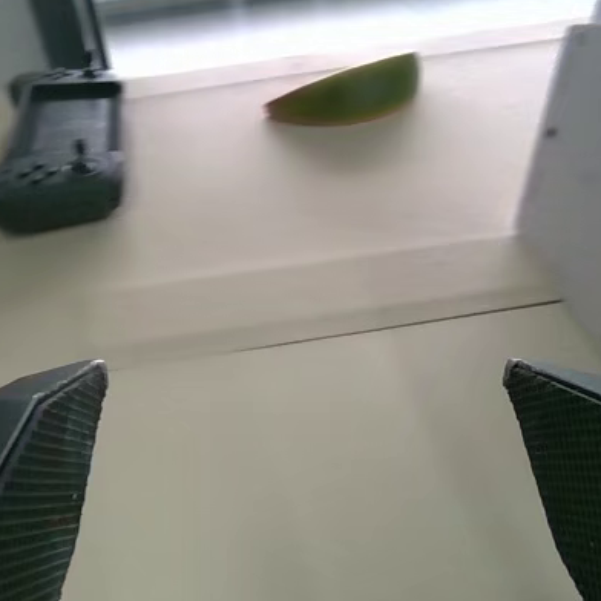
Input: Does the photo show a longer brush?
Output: no
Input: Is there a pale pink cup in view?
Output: no
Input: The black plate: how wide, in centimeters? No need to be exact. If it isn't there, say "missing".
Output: missing
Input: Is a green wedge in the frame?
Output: yes
